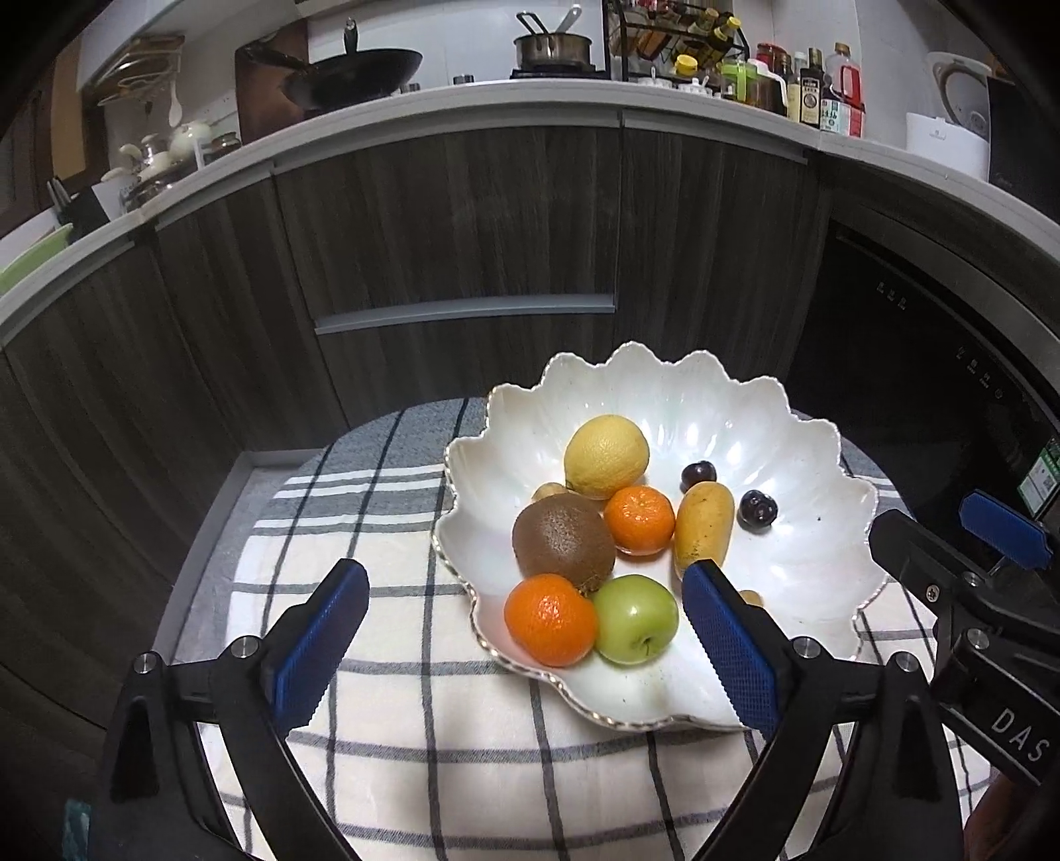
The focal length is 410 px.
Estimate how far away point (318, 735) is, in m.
0.174
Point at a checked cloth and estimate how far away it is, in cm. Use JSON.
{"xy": [423, 730], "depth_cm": 18.3}
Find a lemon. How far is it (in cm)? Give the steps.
Pixel: (605, 456)
Edge pixels: (570, 440), (643, 476)
Size in the image = sqrt((643 - 570)^2 + (476 - 440)^2) = 81 px
Physical size: about 5.4 cm
Distance from the camera = focal length * physical size / size in the image = 410 * 5.4 / 81 = 27.3 cm
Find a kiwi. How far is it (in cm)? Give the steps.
Pixel: (564, 542)
Edge pixels: (513, 524), (615, 553)
Size in the image = sqrt((615 - 513)^2 + (553 - 524)^2) = 106 px
Physical size: about 6.0 cm
Distance from the camera = focal length * physical size / size in the image = 410 * 6.0 / 106 = 23.2 cm
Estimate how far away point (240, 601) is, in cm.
23.6
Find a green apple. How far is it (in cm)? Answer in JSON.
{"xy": [636, 619], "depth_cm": 18.3}
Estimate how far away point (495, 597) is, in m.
0.208
